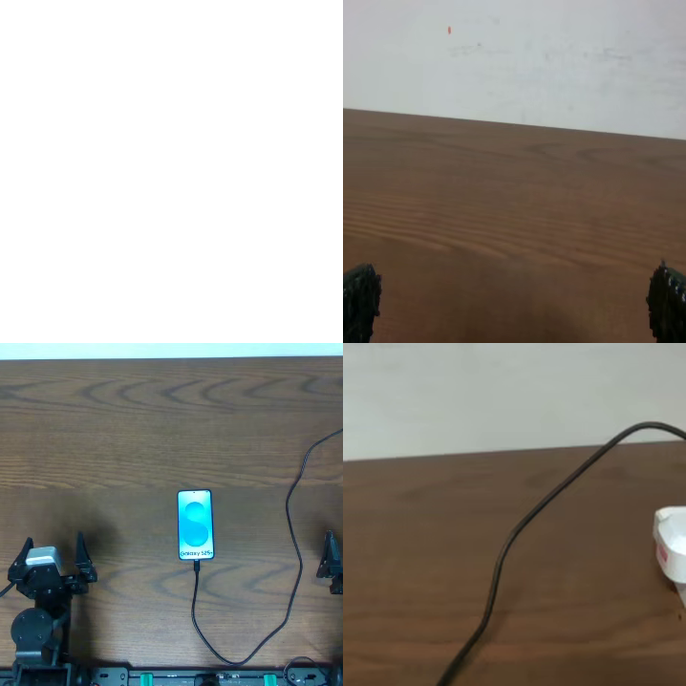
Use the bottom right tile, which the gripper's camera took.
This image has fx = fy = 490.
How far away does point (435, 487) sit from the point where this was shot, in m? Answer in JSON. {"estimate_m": 0.552}
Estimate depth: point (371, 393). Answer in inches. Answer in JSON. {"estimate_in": 23.2}
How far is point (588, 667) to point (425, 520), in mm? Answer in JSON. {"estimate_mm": 242}
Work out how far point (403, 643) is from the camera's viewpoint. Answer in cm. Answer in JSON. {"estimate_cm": 34.5}
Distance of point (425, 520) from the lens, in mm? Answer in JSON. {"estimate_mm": 491}
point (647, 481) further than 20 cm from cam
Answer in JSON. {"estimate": true}
